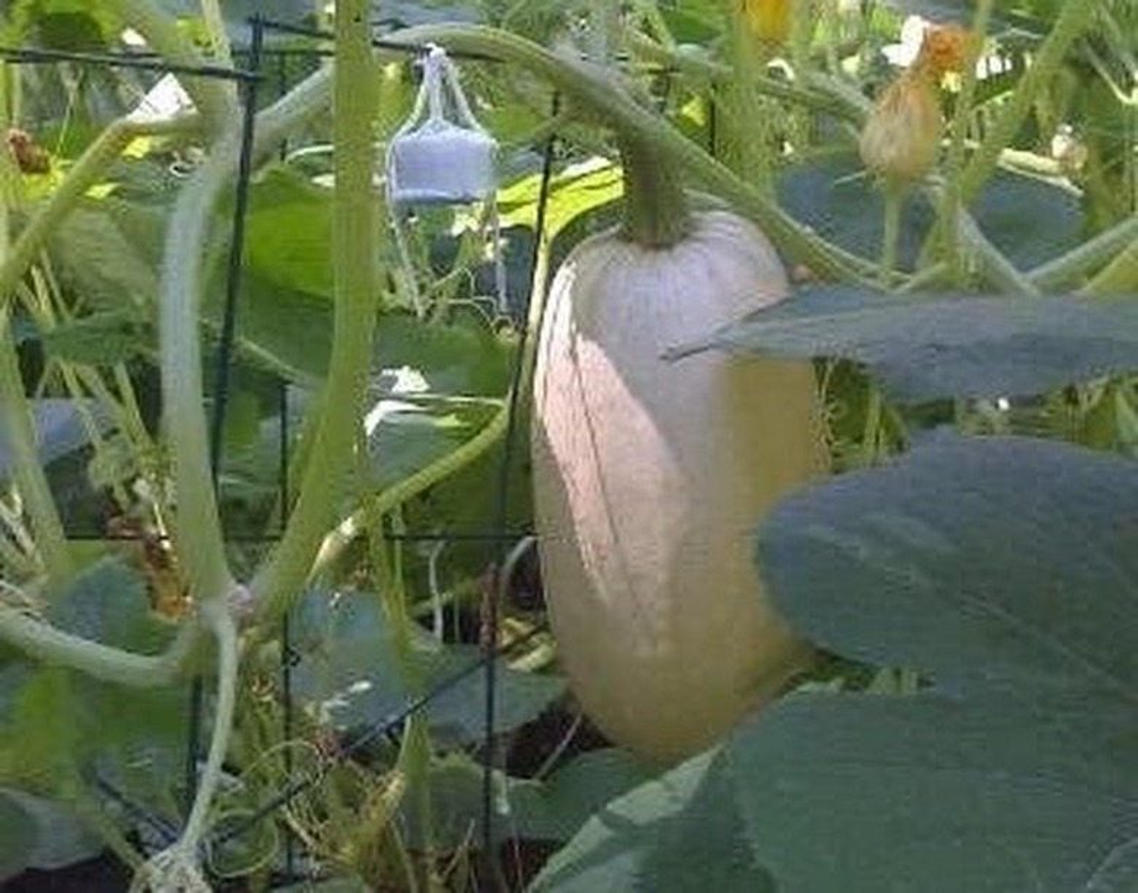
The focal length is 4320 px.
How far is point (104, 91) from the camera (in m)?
2.73
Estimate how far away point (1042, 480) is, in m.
1.68
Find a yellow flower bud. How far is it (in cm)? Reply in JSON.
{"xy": [903, 130], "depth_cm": 185.6}
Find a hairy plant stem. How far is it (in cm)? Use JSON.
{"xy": [186, 337], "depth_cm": 173.0}
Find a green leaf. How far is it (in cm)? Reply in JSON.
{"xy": [381, 680], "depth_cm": 209.8}
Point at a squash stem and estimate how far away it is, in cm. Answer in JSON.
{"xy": [652, 197], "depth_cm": 193.6}
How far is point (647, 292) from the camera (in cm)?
190.5
